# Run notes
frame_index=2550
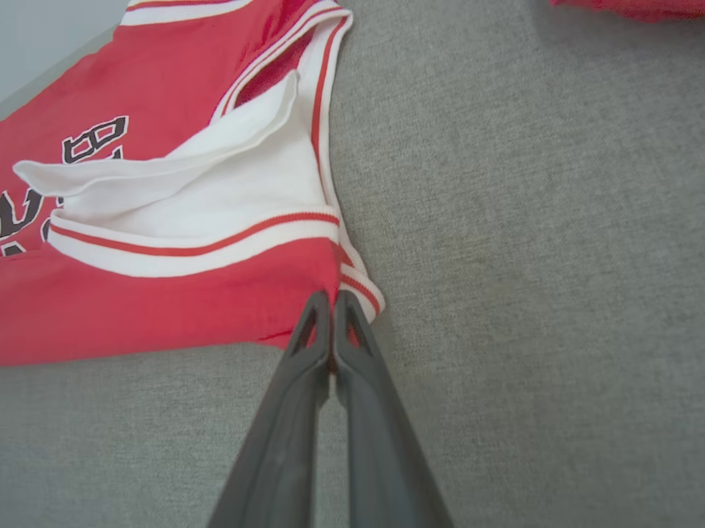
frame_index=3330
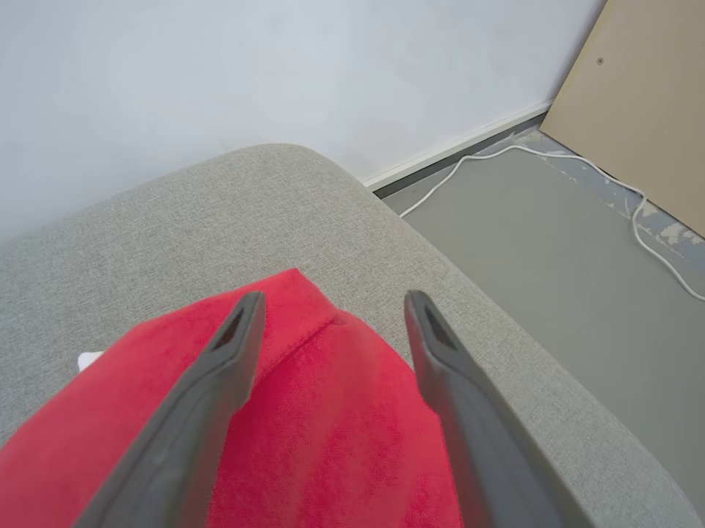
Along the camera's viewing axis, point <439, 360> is 8.0 cm out.
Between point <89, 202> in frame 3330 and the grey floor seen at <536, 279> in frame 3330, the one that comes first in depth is point <89, 202> in frame 3330.
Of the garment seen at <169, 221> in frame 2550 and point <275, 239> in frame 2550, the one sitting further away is the garment seen at <169, 221> in frame 2550.
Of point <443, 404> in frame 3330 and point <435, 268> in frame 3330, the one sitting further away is point <435, 268> in frame 3330.
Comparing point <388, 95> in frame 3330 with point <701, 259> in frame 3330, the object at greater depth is point <701, 259> in frame 3330.
